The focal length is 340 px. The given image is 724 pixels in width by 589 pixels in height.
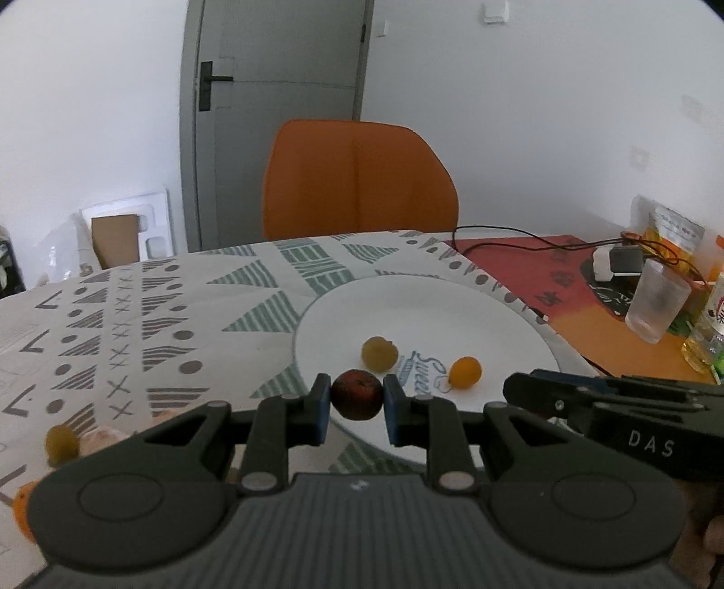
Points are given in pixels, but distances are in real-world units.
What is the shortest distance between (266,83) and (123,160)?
73.0 centimetres

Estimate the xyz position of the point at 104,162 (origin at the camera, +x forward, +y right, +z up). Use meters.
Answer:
(1.073, -1.125, 0.618)

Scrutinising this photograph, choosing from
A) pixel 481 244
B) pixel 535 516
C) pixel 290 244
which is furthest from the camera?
pixel 481 244

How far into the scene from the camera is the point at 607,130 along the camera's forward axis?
0.56m

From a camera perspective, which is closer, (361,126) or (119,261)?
(361,126)

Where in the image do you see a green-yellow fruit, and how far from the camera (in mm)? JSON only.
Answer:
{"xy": [380, 353], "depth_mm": 251}

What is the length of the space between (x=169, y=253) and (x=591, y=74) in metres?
1.75

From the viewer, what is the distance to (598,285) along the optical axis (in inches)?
18.79

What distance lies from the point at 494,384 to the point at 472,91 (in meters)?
1.04

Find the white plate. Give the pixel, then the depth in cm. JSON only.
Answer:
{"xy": [407, 308], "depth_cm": 30.8}

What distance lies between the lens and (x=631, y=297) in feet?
1.50

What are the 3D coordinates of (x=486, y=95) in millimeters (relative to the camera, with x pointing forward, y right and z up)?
(864, 401, 655)

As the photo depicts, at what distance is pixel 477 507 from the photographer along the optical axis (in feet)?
0.17

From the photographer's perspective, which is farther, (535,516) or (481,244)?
(481,244)

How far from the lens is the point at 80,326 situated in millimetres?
252

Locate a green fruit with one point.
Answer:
[61,441]

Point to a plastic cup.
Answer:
(656, 303)

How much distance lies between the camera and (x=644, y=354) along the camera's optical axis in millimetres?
325

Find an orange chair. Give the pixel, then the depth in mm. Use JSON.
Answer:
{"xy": [357, 181], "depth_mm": 732}

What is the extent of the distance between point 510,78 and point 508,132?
180 millimetres

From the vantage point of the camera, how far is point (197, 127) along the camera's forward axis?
47.58 inches

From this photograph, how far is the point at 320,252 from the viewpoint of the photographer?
428 millimetres

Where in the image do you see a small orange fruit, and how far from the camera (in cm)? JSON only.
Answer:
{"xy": [465, 371], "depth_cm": 24.4}
